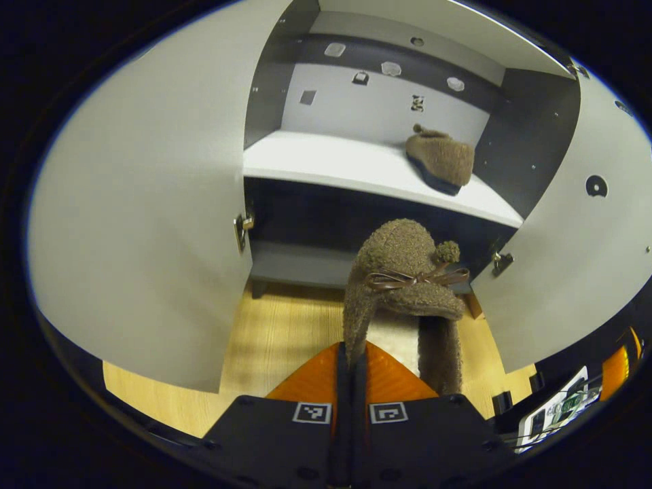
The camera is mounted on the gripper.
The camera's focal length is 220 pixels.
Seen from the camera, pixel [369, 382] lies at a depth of 8.7 cm.
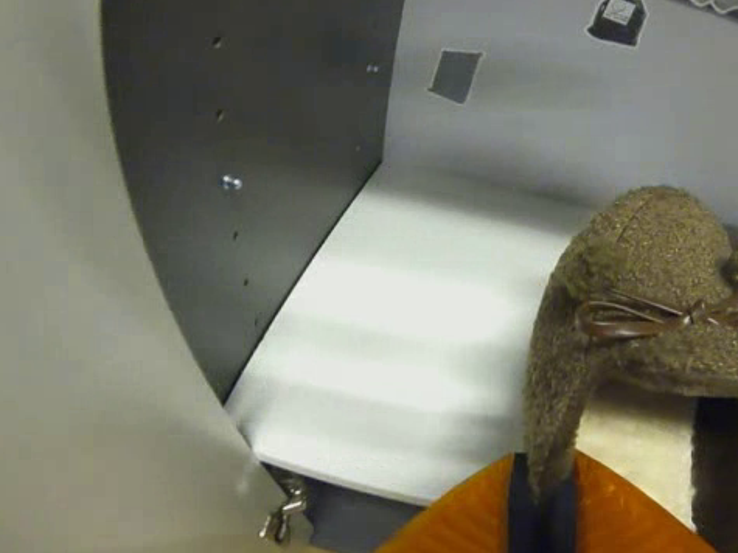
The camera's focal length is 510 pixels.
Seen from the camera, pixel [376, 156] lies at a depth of 42.2 cm.
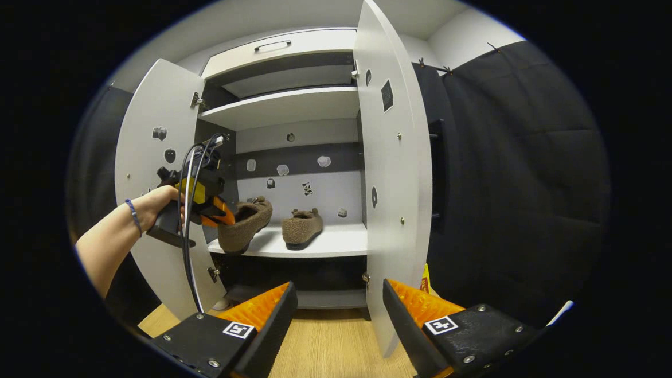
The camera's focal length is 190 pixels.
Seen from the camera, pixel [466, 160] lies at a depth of 83.6 cm.
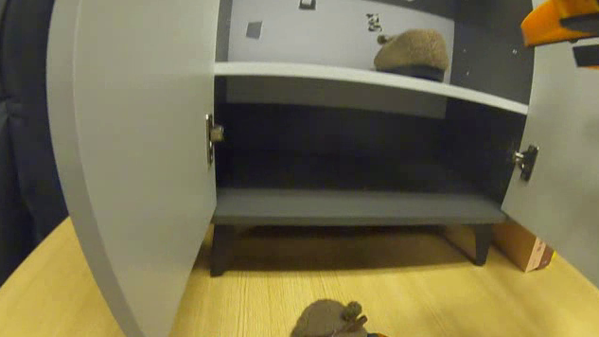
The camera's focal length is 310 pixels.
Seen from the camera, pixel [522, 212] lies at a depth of 40.6 cm.
